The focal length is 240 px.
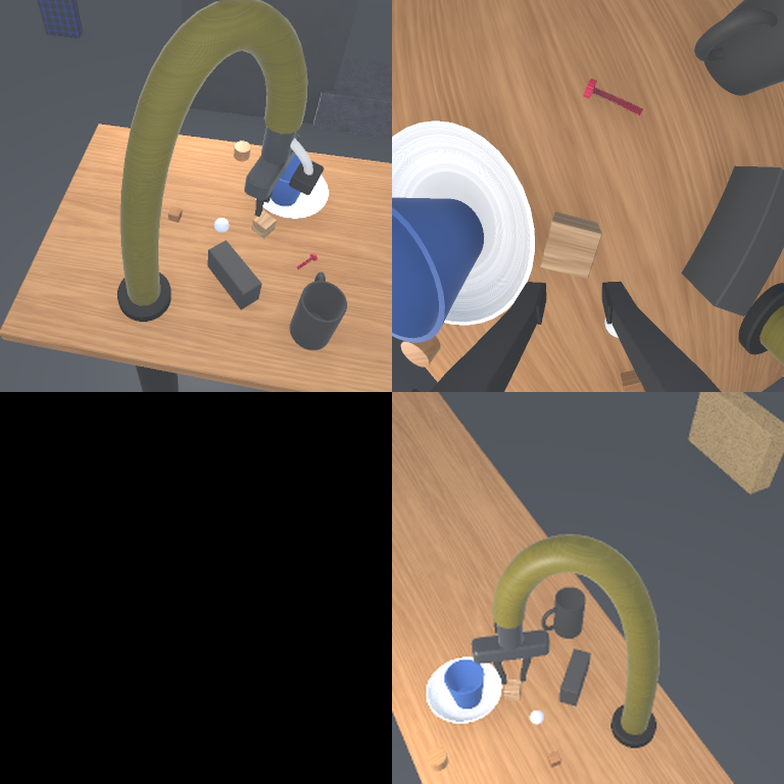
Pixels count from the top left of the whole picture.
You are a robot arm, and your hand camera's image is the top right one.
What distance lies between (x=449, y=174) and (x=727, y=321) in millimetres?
292

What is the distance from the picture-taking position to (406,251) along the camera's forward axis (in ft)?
0.420

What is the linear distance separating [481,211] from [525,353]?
0.140m

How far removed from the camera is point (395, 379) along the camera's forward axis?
3.765ft

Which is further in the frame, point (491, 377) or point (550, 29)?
point (550, 29)

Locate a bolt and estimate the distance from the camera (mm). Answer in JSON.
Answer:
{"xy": [614, 98], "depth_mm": 152}

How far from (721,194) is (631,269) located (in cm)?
9.6

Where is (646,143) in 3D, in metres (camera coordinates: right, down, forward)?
(0.043, -0.038, 0.167)

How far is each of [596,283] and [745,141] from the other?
0.175 meters

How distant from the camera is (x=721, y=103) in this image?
167 millimetres

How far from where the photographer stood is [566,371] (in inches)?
7.39

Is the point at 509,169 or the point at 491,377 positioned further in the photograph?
the point at 509,169

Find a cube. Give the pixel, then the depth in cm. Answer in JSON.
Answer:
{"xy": [572, 245], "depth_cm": 14.0}

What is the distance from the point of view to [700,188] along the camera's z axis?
17.4 cm

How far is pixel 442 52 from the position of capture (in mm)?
146

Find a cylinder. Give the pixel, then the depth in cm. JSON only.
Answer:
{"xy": [421, 351], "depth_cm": 14.7}

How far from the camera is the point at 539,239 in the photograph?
0.170 metres

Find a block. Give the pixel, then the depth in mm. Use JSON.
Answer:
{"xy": [744, 237], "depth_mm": 130}

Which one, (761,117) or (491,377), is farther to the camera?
(761,117)

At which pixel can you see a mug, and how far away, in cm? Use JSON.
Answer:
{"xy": [769, 45], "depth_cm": 9.3}

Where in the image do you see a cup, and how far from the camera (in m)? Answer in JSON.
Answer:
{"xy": [399, 264], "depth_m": 0.119}

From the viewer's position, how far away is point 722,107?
167mm

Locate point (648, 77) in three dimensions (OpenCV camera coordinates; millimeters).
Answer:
(46, -90, 161)
